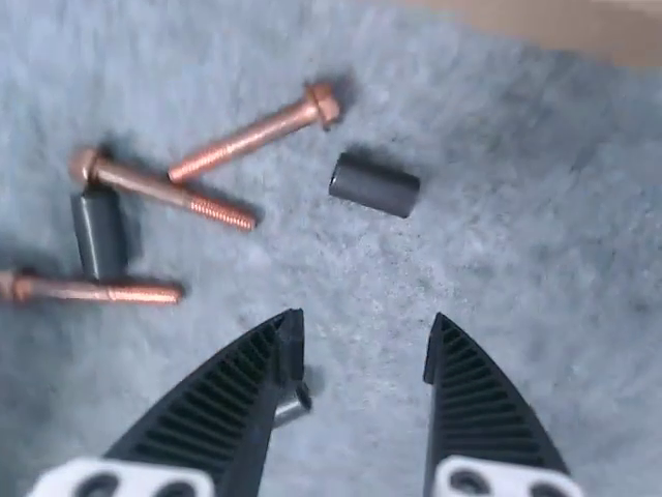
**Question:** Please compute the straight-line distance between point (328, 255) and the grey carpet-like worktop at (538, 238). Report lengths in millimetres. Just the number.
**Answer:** 93

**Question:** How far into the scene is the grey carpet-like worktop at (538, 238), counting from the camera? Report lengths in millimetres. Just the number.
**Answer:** 205

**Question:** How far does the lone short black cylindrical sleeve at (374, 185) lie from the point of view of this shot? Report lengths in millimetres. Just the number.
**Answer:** 182

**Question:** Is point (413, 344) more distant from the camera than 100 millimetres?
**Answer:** yep

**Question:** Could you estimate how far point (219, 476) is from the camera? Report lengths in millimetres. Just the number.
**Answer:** 78

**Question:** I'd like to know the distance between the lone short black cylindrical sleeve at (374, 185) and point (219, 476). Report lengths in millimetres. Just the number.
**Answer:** 126

